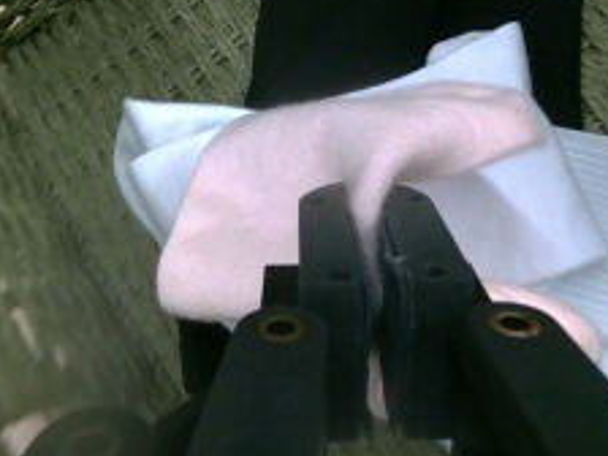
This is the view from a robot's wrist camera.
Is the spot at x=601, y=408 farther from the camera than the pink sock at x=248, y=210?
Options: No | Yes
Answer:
No
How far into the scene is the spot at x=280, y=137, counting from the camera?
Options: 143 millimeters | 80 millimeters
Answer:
143 millimeters
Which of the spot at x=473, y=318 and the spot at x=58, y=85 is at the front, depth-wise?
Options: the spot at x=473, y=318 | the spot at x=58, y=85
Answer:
the spot at x=473, y=318
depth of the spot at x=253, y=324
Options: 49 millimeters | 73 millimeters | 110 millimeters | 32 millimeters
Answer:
73 millimeters
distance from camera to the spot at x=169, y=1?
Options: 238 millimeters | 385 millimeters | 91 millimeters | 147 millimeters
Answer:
238 millimeters
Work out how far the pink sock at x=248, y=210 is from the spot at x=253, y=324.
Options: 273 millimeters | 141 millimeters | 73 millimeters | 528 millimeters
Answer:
73 millimeters
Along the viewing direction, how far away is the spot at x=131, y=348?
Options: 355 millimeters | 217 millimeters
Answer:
217 millimeters
